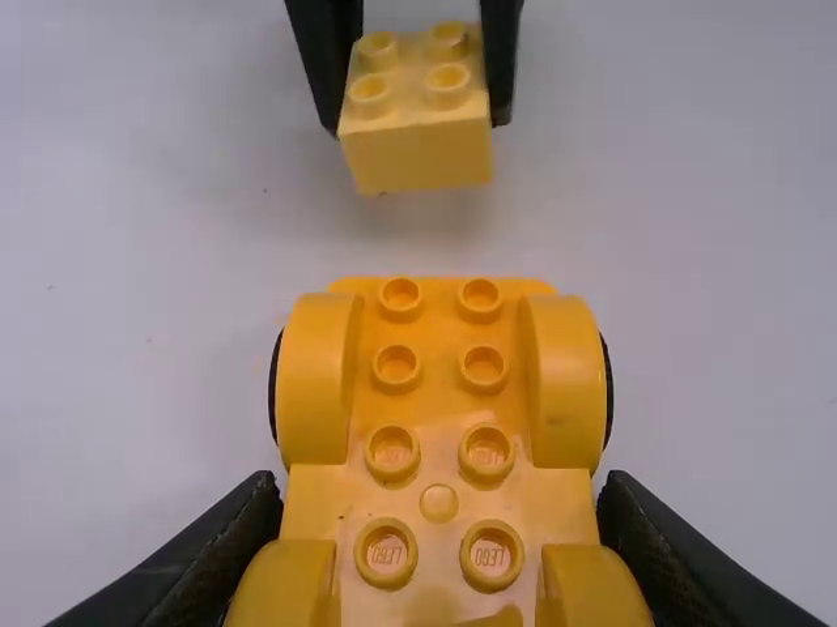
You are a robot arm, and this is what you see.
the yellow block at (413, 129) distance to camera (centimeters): 10.4
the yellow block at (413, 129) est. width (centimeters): 3.1
